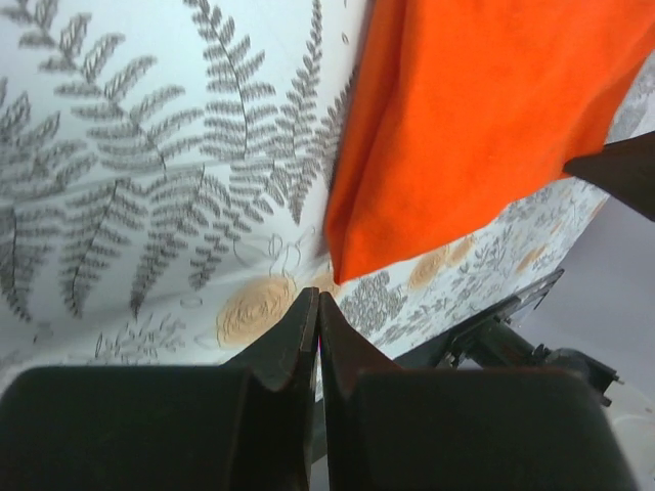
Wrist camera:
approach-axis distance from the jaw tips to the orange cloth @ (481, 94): 7.0 cm
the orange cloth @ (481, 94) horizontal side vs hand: right
